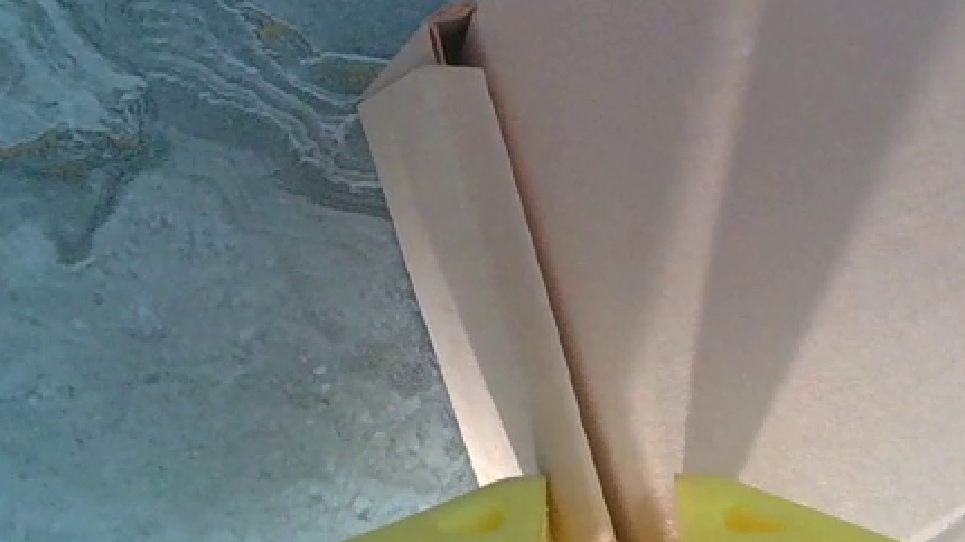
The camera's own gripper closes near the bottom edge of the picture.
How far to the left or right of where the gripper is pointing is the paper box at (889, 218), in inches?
Something like 1.3 in to the right.
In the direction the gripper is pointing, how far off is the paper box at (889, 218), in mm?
Around 26 mm to go.
